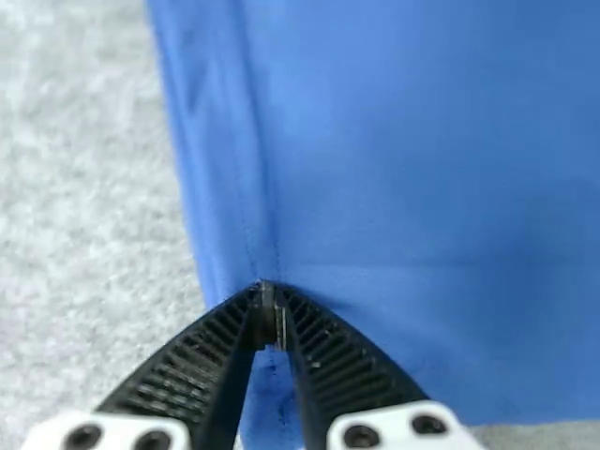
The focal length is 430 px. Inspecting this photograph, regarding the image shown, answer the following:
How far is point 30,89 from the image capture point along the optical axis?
113 mm

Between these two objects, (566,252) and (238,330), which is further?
(566,252)

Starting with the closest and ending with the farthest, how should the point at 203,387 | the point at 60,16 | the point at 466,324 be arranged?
the point at 203,387, the point at 60,16, the point at 466,324

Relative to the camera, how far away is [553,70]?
11.3 cm

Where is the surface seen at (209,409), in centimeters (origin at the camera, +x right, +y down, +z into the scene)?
(-1.5, 3.5, 7.9)

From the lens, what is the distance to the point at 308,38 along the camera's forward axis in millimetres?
107

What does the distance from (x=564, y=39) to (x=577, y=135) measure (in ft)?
0.08

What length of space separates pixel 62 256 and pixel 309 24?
0.10 metres

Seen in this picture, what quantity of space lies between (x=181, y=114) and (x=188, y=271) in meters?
0.05

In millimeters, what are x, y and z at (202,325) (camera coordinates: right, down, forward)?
(-21, 25, 103)

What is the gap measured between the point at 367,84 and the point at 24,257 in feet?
0.36

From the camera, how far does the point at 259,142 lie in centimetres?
11.3

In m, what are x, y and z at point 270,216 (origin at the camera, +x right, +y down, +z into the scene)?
(-0.006, -0.001, 0.119)

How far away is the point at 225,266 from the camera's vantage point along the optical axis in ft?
0.40

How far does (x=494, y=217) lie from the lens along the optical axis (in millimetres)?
121

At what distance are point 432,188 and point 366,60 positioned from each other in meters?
0.04

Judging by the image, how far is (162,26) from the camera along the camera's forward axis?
0.11 metres

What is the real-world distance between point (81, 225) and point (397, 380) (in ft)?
0.31

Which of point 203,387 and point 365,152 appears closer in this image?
point 203,387

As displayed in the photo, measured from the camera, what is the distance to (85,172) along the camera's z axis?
0.12 m

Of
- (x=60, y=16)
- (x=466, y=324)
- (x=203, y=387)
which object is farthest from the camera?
(x=466, y=324)

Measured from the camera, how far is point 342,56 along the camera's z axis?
0.354 ft
